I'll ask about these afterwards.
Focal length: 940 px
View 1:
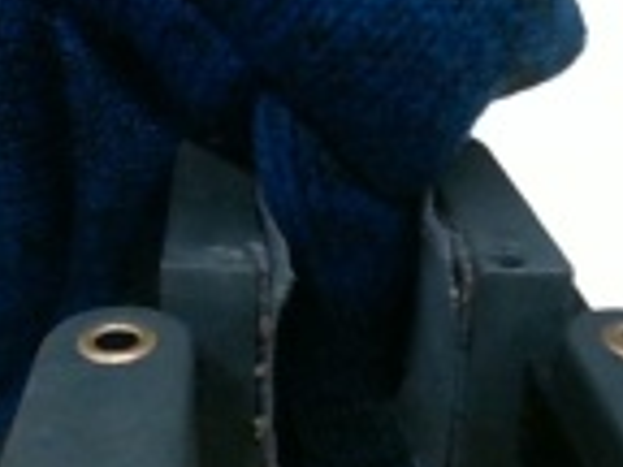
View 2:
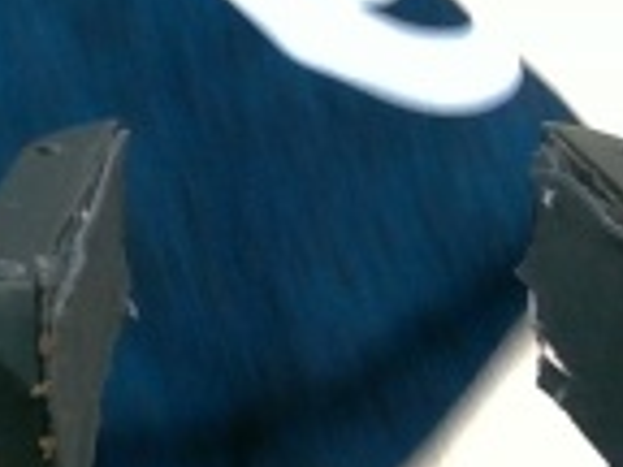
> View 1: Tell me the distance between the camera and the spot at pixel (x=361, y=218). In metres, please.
~0.088 m
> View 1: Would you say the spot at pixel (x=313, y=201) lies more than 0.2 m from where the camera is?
No
